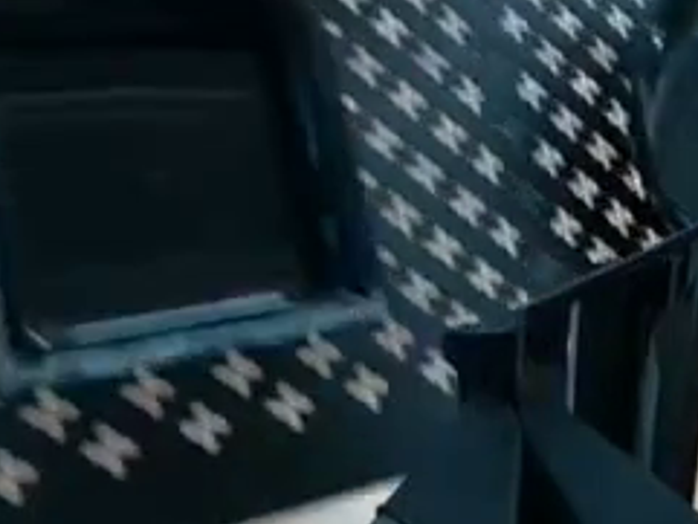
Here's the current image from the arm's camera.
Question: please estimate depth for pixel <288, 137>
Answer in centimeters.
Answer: ~17.4 centimetres

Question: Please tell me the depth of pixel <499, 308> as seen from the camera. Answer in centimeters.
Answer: ~19.5 centimetres

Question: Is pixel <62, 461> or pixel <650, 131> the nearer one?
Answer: pixel <62, 461>

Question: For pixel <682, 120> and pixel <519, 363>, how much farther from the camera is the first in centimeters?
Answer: ~10.8 centimetres

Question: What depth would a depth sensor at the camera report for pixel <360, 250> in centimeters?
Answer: ~17.7 centimetres

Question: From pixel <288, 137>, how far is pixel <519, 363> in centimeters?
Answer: ~7.9 centimetres

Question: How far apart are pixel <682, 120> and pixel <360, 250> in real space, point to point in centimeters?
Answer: ~9.3 centimetres

